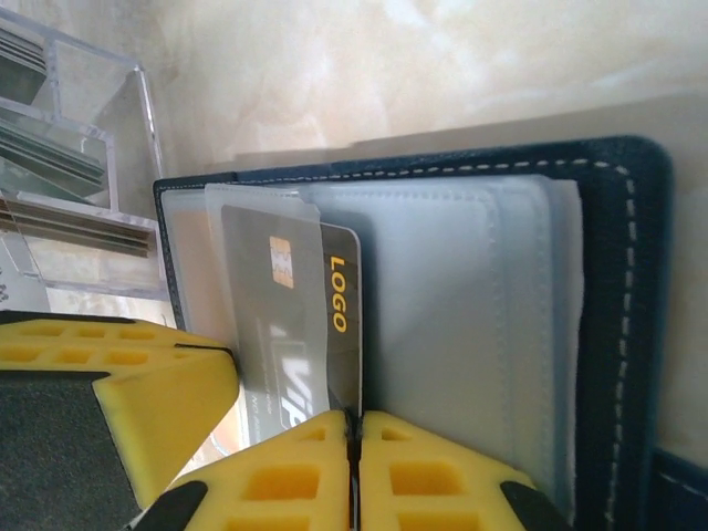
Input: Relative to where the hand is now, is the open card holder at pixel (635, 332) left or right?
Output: right
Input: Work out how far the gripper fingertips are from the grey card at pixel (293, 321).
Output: approximately 29 millimetres
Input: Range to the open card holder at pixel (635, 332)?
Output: approximately 53 millimetres
